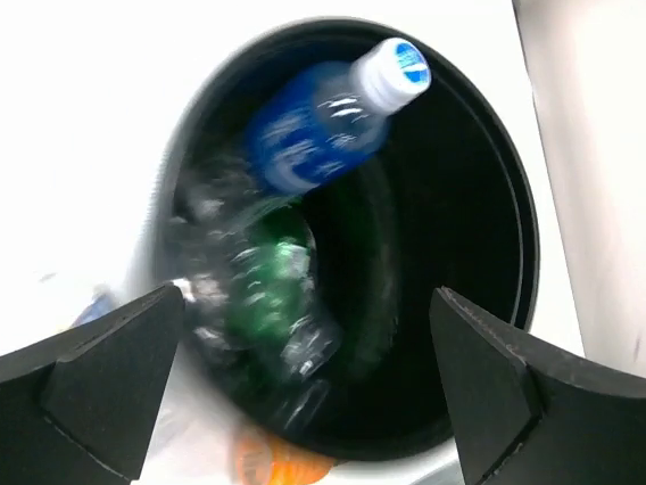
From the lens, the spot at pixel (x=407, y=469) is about 55 centimeters away.
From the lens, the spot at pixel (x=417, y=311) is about 35 centimeters away.
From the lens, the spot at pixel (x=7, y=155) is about 39 centimeters away.
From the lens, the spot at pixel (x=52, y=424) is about 8 centimeters away.
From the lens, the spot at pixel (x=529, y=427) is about 8 centimeters away.
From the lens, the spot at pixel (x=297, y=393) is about 32 centimeters away.
